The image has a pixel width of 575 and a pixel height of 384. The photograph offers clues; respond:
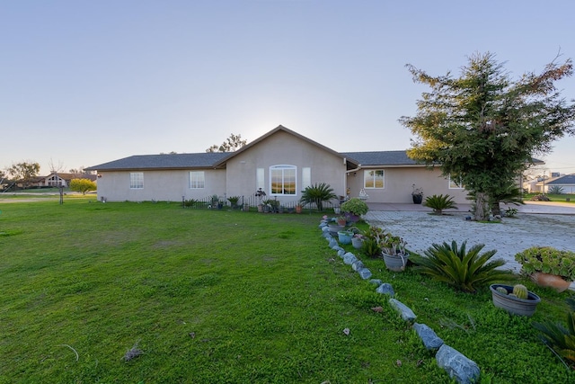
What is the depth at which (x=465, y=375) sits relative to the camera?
181 cm

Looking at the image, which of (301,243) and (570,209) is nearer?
(301,243)

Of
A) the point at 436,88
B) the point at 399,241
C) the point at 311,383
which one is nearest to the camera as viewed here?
the point at 311,383

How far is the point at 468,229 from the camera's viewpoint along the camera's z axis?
816 centimetres

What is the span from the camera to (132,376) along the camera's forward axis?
6.17 ft

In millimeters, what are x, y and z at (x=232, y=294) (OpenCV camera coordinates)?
(-793, 1471, 3303)

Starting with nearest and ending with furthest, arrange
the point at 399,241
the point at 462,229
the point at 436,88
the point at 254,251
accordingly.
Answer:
the point at 399,241, the point at 254,251, the point at 462,229, the point at 436,88

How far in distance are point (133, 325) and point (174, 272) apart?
5.18ft

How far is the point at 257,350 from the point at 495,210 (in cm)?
1333

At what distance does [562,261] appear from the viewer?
3262mm

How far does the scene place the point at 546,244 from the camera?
6.09 meters

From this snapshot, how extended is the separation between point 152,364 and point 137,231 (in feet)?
22.6

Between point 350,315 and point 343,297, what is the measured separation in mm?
411

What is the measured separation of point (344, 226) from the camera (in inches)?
302

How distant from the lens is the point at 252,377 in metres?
1.87

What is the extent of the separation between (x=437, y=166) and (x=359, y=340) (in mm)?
16758

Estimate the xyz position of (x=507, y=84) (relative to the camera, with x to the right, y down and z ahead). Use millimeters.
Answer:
(8991, -4413, 9414)

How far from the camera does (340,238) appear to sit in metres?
6.15

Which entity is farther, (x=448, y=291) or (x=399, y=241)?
(x=399, y=241)

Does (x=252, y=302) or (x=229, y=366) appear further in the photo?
(x=252, y=302)

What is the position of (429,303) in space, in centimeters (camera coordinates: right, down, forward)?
(189, 147, 304)

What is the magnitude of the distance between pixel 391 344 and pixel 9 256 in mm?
7607

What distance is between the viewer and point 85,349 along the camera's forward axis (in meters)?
2.19
